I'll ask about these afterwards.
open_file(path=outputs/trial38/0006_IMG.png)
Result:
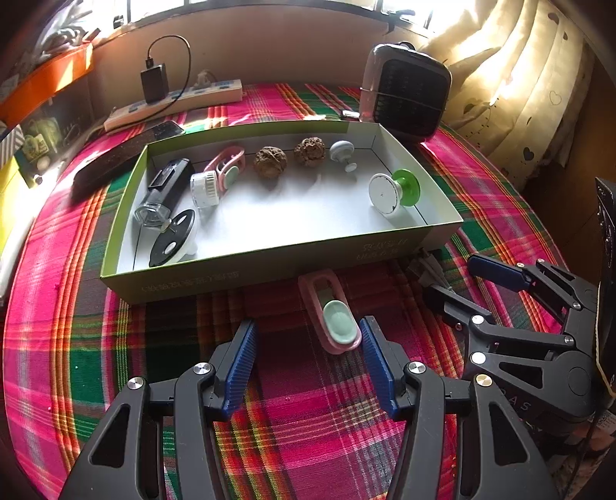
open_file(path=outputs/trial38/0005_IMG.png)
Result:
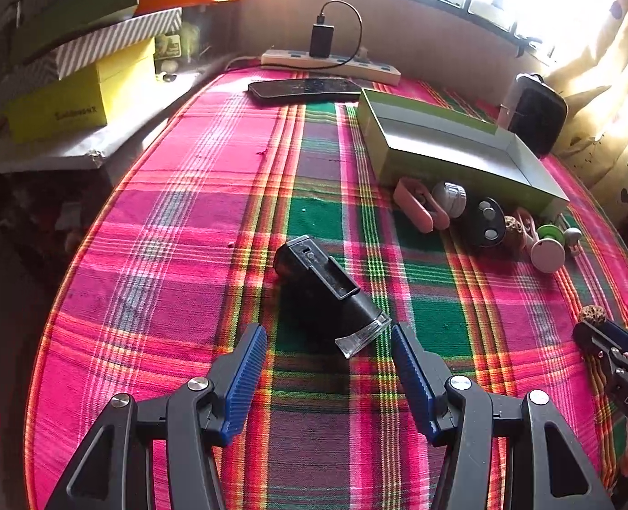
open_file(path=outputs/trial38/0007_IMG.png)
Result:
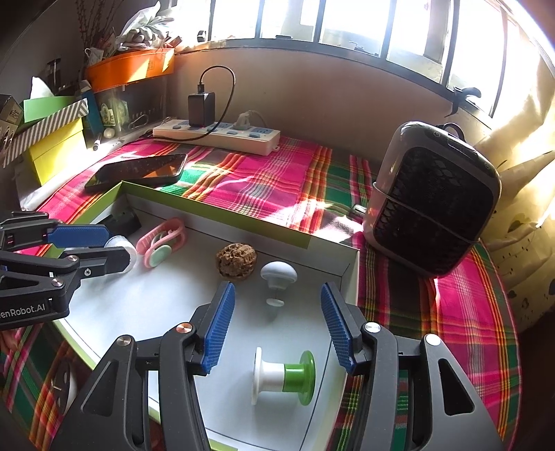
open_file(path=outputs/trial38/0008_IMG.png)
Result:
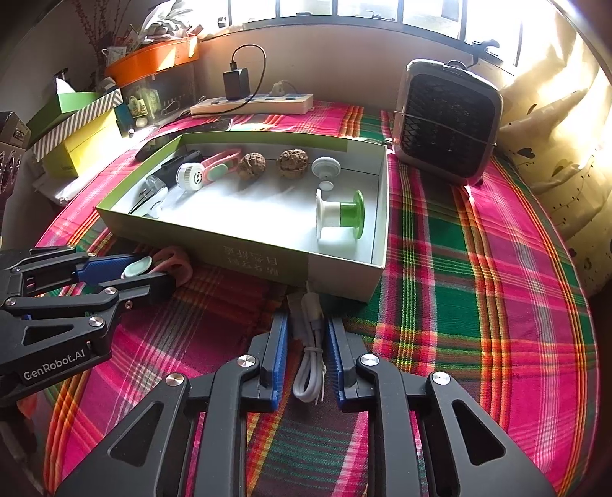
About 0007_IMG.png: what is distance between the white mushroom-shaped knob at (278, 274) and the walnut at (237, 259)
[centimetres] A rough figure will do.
3

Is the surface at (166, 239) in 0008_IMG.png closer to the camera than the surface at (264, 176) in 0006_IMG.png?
yep

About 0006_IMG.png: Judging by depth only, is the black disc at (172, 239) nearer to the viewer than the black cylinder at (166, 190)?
yep

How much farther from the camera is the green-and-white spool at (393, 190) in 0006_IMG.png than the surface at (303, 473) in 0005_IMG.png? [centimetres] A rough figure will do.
7

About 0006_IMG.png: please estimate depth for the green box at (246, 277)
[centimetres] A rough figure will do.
13

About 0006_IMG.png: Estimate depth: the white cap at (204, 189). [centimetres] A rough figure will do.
15

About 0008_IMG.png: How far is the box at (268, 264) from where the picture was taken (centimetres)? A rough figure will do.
13

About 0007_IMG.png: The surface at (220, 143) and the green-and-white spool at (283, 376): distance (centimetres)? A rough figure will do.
34

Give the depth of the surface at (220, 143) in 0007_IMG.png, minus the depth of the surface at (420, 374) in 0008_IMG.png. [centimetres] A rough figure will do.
23

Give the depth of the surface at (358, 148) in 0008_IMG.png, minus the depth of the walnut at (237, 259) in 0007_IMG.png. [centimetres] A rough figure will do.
6

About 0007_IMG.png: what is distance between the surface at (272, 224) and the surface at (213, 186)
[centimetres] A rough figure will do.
13

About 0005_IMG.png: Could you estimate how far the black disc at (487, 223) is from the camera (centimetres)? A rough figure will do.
19

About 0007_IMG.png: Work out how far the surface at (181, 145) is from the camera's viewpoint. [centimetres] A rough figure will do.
34

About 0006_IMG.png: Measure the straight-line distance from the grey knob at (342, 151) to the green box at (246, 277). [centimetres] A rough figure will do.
15

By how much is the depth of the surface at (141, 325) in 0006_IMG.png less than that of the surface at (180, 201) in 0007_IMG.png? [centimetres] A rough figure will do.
5

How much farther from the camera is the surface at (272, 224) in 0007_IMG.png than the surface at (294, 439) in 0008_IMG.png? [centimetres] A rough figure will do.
7

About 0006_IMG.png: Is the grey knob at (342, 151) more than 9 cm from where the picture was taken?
yep

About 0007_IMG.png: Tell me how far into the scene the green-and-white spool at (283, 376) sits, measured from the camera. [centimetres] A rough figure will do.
9

